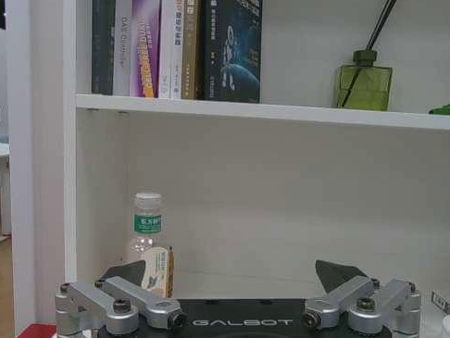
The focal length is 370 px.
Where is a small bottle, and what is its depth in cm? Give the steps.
Pixel: (368, 93)
Edges: (339, 76), (390, 83)
Size in pixels = √((390 - 339)² + (83 - 76)²) = 51 px
True size ≈ 8.6 cm
Depth = focal length × true size / size in pixels = 370 × 8.6 / 51 = 62.4 cm
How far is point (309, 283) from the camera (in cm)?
72.6
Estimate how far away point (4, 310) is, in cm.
191.6
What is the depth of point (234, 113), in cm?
47.2
